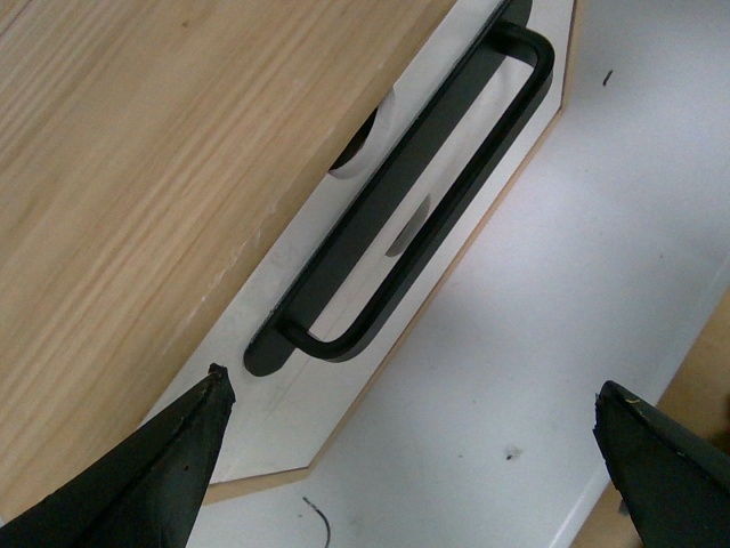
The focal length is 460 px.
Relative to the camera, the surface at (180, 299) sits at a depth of 15.3 centimetres.
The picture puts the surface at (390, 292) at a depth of 18.1 centimetres.
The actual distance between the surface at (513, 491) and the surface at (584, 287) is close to 14.5 centimetres.
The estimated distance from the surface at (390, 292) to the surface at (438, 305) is 17.0 centimetres.
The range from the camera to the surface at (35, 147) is 21.0 centimetres.
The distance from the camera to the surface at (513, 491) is 29.1 centimetres.
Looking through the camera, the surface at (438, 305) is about 34.3 centimetres away.
